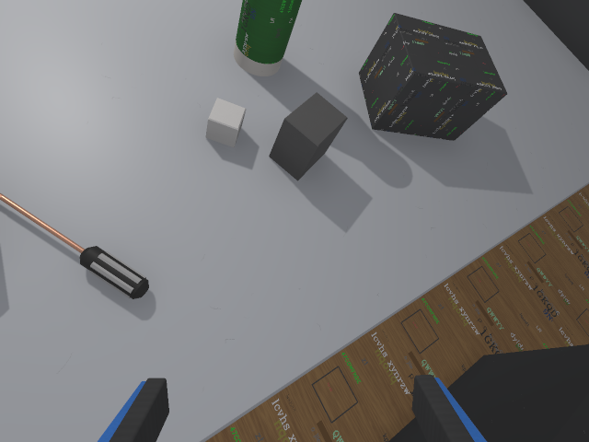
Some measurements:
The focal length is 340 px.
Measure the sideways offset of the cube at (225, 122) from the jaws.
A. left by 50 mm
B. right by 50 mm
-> A
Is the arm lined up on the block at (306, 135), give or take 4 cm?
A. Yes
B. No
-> B
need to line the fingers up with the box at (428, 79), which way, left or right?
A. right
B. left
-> A
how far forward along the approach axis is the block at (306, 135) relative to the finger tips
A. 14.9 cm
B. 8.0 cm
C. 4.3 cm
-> A
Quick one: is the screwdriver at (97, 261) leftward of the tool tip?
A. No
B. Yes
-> B
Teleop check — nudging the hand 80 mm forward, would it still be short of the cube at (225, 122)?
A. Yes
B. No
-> A
